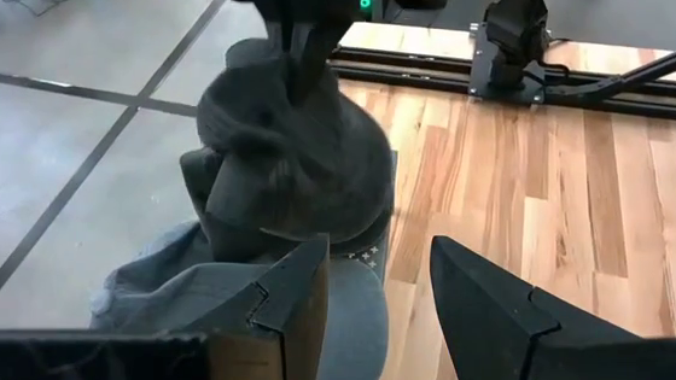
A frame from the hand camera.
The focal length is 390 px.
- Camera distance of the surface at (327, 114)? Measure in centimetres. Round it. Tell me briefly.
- Depth: 31 cm.
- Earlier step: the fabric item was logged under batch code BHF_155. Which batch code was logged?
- The logged batch code was BHF_155.
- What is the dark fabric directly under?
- The other black gripper
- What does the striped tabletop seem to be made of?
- It seems to be made of wood.
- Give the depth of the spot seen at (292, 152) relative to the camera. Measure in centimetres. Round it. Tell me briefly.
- Close to 28 cm.
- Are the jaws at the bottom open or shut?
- The jaws at the bottom are open.
